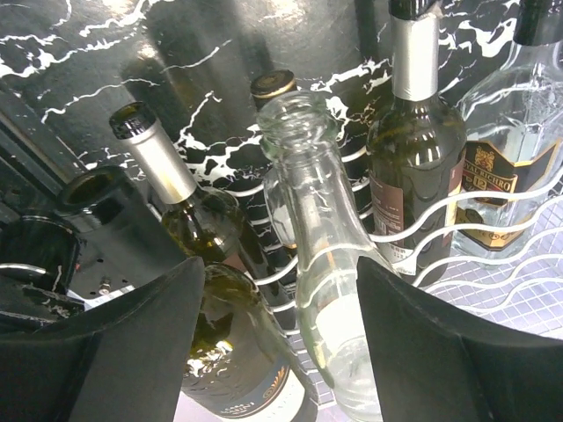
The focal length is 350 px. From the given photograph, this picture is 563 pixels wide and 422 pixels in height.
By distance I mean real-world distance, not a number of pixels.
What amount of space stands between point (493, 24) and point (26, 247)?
40.0 centimetres

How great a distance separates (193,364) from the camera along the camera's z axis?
18.4cm

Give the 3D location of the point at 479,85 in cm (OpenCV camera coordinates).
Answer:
(15.2, -9.9, 26.3)

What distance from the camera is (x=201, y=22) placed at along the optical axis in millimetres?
224

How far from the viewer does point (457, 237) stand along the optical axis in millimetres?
359

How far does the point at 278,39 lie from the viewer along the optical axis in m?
0.241

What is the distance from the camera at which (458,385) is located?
0.204 feet

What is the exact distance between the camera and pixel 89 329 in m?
0.068

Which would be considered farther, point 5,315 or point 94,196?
point 5,315

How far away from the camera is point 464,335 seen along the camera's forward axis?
6.4 centimetres

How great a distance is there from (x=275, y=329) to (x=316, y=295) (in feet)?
0.115

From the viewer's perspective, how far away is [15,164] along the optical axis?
0.870ft

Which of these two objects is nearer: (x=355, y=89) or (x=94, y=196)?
(x=94, y=196)

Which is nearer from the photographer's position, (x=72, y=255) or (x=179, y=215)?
(x=179, y=215)

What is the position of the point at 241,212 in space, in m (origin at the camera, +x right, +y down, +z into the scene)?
(-0.035, -0.002, 0.296)

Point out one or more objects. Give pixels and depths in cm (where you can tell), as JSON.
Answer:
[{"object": "silver capsule", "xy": [415, 60], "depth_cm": 20.8}, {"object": "green wine bottle", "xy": [189, 221], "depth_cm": 26.0}, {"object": "clear empty bottle", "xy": [320, 229]}]

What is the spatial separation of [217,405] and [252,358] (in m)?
0.037

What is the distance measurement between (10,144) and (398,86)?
28.5 cm
